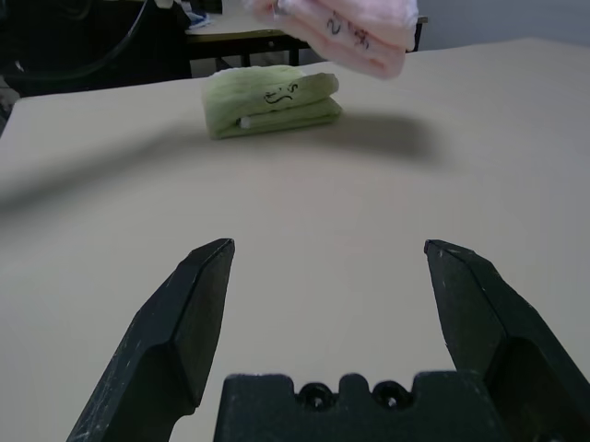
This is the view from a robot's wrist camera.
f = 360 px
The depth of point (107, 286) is 24.5 cm.
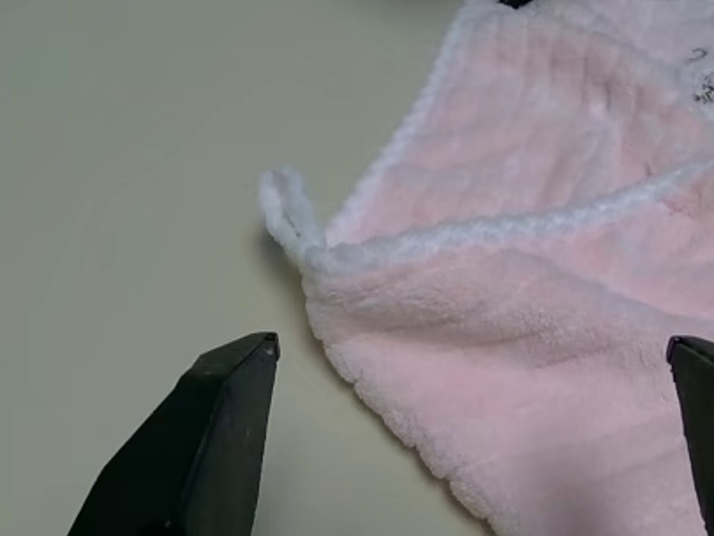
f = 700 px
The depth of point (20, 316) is 24.1 cm.
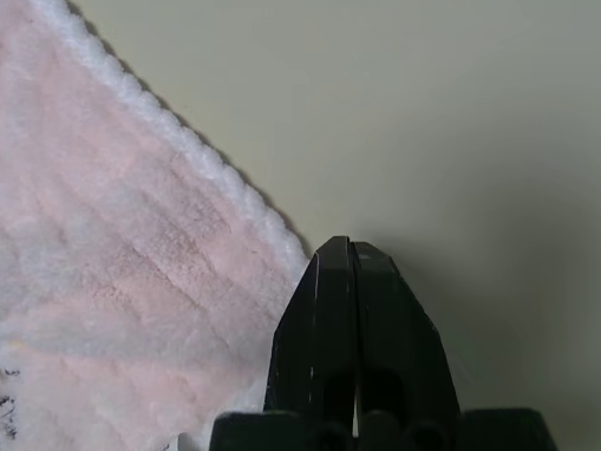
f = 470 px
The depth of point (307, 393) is 7.7 cm.
